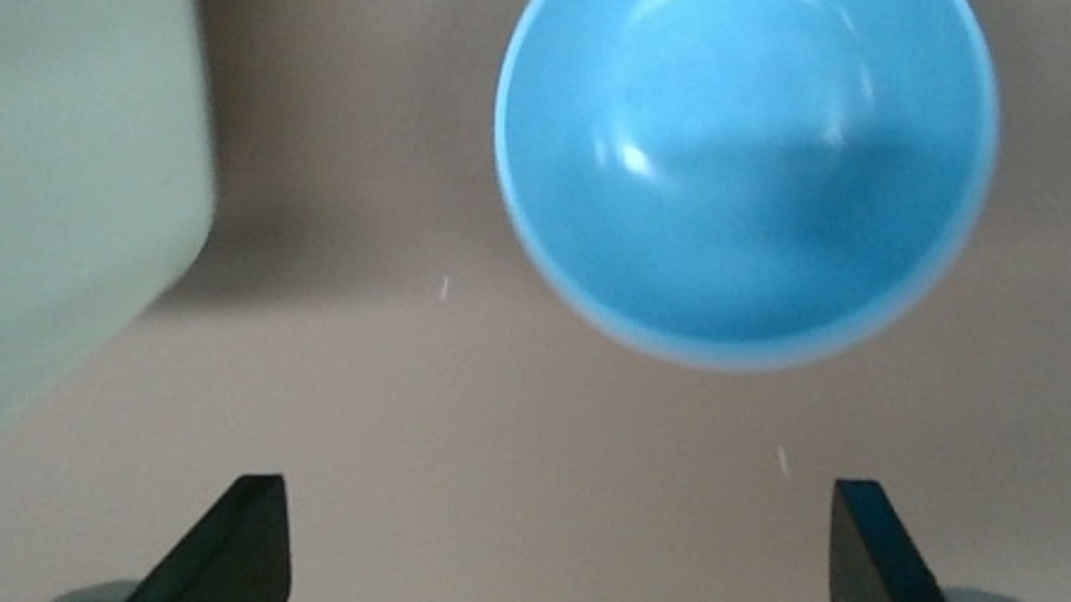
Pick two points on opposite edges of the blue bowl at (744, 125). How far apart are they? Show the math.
Real span ≈ 14.0 cm
Edge pixels: (496, 124), (995, 124)
Apparent span = 995 - 496 = 499 px
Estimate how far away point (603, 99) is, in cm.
28.8
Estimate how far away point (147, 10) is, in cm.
24.6
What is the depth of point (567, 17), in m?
0.266
